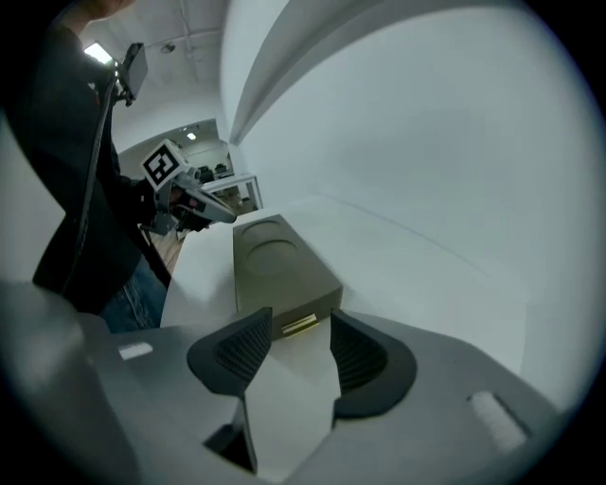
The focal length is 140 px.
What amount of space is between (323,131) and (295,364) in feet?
2.250

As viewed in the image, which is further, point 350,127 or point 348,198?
point 348,198

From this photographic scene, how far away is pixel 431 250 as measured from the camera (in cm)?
26.5

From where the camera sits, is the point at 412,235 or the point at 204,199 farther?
the point at 412,235

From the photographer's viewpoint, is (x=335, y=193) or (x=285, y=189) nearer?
(x=335, y=193)

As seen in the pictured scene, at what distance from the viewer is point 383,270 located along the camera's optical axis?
24.4 centimetres

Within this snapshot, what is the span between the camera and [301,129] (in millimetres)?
606

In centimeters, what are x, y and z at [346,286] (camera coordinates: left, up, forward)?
(-7.7, -8.0, 22.9)

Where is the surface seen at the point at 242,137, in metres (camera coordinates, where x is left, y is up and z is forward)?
(0.879, 1.542, 1.830)

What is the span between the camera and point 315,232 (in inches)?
15.17

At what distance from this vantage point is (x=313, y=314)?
15.0 centimetres

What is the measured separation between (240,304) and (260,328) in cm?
7.0

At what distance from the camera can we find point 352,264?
26.9 cm

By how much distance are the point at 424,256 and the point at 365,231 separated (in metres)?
0.155

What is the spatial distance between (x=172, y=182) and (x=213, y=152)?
17.088 feet

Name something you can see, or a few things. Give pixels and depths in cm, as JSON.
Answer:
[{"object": "box", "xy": [278, 270], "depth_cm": 18.4}, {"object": "small yellow strip", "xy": [298, 326], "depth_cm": 14.3}]

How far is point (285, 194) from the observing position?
3.594 feet

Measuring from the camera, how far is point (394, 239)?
0.319 metres
